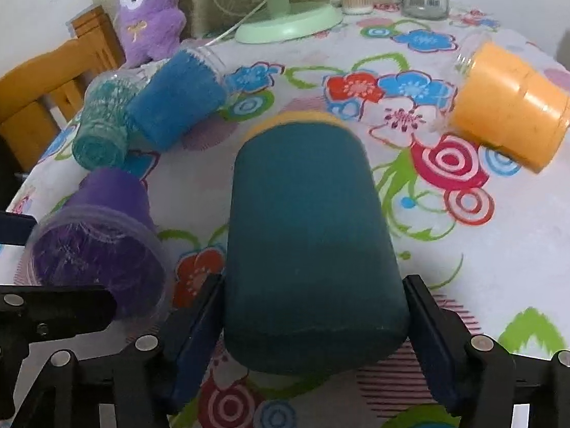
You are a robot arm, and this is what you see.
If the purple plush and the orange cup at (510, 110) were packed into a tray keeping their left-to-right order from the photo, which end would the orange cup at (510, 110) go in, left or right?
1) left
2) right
2) right

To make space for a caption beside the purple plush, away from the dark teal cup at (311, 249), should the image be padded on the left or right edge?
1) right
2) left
2) left

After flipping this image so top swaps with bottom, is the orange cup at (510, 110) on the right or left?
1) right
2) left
1) right

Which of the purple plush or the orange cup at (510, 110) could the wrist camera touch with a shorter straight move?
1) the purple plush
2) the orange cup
2) the orange cup

